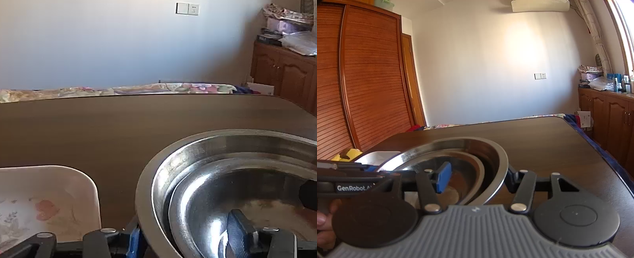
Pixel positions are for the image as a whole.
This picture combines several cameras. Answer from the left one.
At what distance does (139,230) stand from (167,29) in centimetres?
209.0

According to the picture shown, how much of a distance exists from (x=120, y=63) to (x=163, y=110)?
1.760m

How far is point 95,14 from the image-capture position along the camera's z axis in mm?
1926

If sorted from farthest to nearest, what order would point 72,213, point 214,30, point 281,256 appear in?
point 214,30 → point 72,213 → point 281,256

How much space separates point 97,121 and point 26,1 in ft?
6.183

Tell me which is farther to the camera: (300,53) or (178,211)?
(300,53)

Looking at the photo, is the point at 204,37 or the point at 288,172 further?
the point at 204,37

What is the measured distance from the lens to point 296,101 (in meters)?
1.725

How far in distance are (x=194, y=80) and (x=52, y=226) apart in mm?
2141

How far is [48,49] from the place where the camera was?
195.3cm

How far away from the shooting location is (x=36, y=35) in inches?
74.56

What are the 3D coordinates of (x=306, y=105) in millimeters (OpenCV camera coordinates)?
(897, -157, 1617)

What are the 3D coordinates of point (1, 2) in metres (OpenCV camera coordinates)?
(-1.146, -0.918, 1.735)

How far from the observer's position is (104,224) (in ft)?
0.653

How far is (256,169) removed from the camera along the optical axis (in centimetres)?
20.0

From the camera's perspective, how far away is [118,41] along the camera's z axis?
2.032 meters

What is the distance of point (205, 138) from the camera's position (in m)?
0.199
